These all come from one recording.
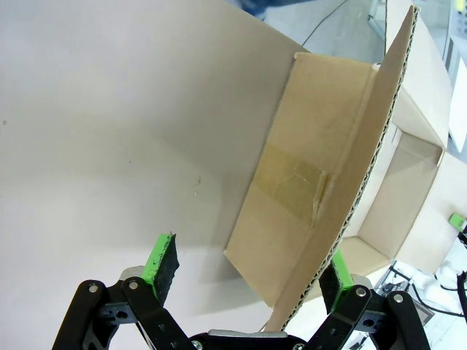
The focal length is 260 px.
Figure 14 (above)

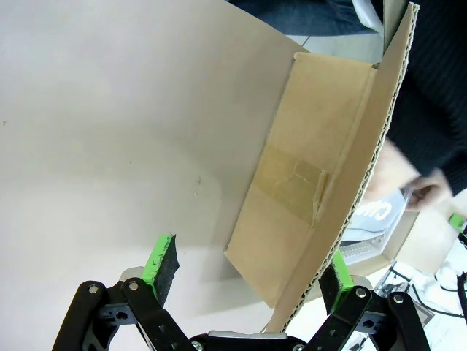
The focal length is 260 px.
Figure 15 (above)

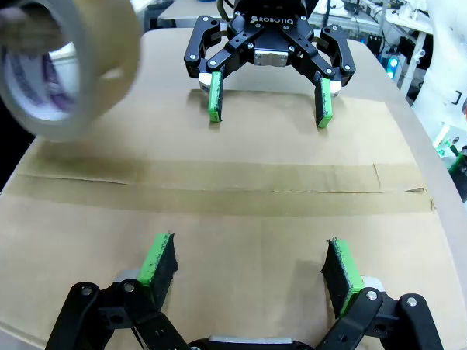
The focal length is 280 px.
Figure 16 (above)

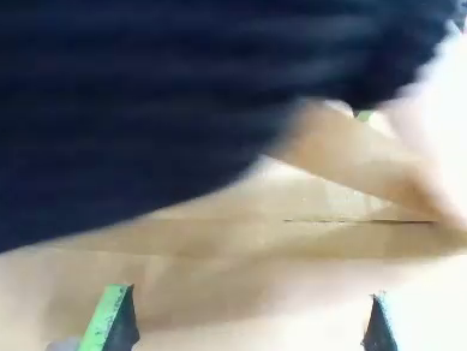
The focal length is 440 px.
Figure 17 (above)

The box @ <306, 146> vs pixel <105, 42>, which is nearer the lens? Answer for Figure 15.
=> pixel <105, 42>
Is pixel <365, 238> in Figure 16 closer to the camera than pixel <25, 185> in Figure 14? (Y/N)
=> Y
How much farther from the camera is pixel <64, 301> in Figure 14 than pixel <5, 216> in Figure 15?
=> 62 mm
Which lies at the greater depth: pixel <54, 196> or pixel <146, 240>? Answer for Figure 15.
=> pixel <146, 240>
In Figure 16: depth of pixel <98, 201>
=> 171 mm
